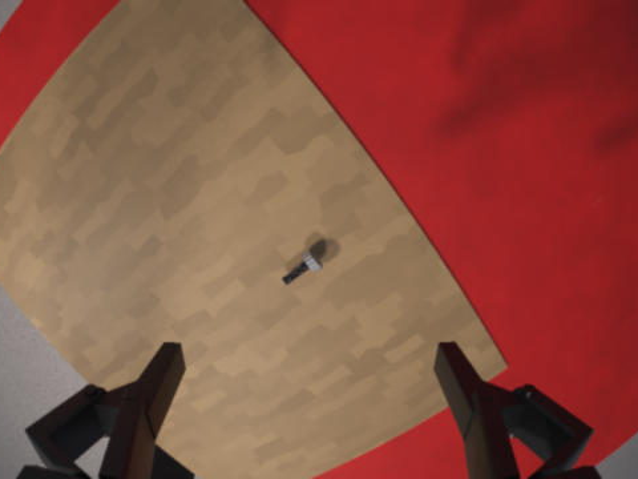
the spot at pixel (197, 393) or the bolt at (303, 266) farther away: the spot at pixel (197, 393)
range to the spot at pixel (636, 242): 25 cm
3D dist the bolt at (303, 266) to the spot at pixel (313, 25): 14 cm
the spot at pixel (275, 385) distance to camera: 28 cm
